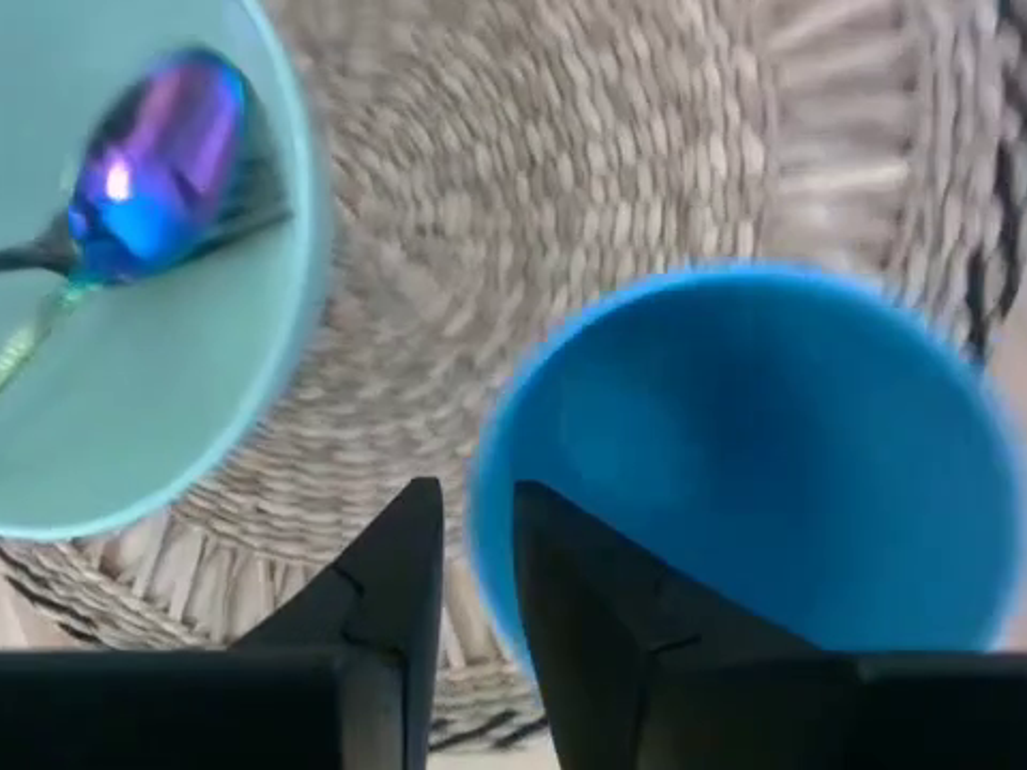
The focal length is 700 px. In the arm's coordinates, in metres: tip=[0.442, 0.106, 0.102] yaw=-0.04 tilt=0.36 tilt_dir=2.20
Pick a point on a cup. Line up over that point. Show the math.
Cup: pixel (690, 448)
Spot straight below the gripper: (524, 425)
Error right in the image ~ 0.043 m
Error up in the image ~ -0.002 m
Image right, in the arm's axes = (cos(yaw), sin(yaw)) = (cos(-0.04), sin(-0.04)) = (0.999, -0.040)
Image up, in the arm's axes = (-sin(yaw), cos(yaw)) = (0.040, 0.999)
Move = error right * image right + error up * image up = 0.043 * (0.999, -0.040) + (-0.002) * (0.040, 0.999) = (0.043, -0.004) m
New position = tip + move = (0.442, 0.106) + (0.043, -0.004) = (0.485, 0.102) m
Length of the move = sqrt(0.043**2 + (-0.004)**2) = 0.043 m
Lined up before the move (within 0.02 m)? 0.043 >= 0.02, so no
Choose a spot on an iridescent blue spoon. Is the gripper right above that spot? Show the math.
Iridescent blue spoon: pixel (161, 189)
Spot straight below the gripper: (524, 425)
Error right in the image ~ -0.090 m
Error up in the image ~ 0.063 m
Image right, in the arm's axes = (cos(yaw), sin(yaw)) = (cos(-0.04), sin(-0.04)) = (0.999, -0.040)
Image up, in the arm's axes = (-sin(yaw), cos(yaw)) = (0.040, 0.999)
Move = error right * image right + error up * image up = -0.090 * (0.999, -0.040) + 0.063 * (0.040, 0.999) = (-0.087, 0.067) m
New position = tip + move = (0.442, 0.106) + (-0.087, 0.067) = (0.355, 0.173) m
Length of the move = sqrt((-0.087)**2 + 0.067**2) = 0.110 m
Lined up (within 0.02 m)? 0.110 >= 0.02, so no
